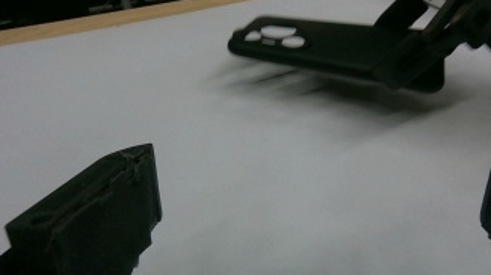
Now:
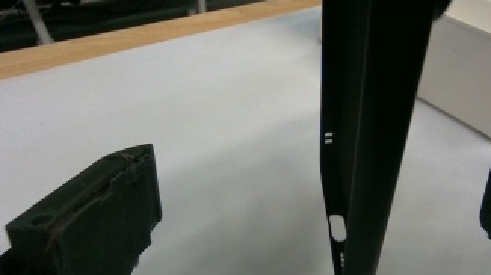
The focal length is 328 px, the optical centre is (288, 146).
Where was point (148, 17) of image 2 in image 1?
hidden
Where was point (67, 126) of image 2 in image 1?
[209, 49]
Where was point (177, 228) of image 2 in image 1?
[314, 118]
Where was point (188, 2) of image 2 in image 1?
out of view
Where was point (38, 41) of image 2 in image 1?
hidden
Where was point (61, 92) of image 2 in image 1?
[198, 27]
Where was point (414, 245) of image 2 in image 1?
out of view
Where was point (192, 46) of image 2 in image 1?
out of view
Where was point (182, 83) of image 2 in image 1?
hidden
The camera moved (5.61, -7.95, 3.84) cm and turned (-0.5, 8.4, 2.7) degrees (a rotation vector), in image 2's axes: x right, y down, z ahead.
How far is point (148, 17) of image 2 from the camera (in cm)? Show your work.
Match in image 1: hidden, so can't triangulate
Estimated depth ≈ 184.4 cm
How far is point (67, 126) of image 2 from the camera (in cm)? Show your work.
Match in image 1: (209, 49)
Lens distortion: small
Corrected for the turn = (209, 49) rotated by (0.5, -8.4, -2.7) degrees = (151, 46)
Shift in x = 151 - 67 = 84 px
Pixels from centre = 151 - 288 = -137 px
Depth = (focal length · move right - pixels from centre · move ahead) / shift = (328 · 5.61 - (-137) · 3.84) / 84 = (1840.08 - (-526.08)) / 84 = 2366.16 / 84 = 28.2 cm
